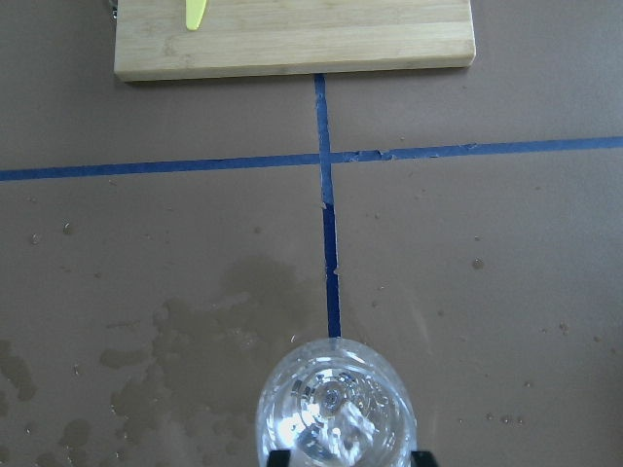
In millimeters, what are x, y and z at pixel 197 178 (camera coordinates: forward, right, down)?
(406, -104, -48)

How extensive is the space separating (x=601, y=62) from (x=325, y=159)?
0.274m

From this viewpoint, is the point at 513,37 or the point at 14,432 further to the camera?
the point at 513,37

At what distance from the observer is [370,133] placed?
1.347 ft

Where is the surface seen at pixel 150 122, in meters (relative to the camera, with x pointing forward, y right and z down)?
(0.417, -0.151, -0.102)

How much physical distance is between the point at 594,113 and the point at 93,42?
47.5 cm

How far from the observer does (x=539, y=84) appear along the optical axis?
1.366 feet

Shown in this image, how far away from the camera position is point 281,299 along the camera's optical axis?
1.261 feet

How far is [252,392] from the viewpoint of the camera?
37.0 cm

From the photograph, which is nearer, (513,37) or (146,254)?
(146,254)

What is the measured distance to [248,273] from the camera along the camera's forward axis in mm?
389

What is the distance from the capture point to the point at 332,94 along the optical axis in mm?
419

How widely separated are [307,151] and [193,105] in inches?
4.56

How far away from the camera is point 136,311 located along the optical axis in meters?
0.385

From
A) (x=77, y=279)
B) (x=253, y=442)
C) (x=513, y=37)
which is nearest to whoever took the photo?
(x=253, y=442)

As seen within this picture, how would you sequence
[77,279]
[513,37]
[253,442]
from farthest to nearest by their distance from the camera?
[513,37], [77,279], [253,442]

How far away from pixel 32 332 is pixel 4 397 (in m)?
0.057

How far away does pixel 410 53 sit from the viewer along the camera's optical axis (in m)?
0.408

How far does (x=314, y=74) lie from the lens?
423 mm

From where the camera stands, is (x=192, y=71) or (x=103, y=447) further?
(x=192, y=71)

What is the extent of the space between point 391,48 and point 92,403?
402 mm

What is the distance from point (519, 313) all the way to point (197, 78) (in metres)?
0.355

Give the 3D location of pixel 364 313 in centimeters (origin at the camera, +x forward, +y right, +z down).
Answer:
(38.0, 4.4, 6.9)
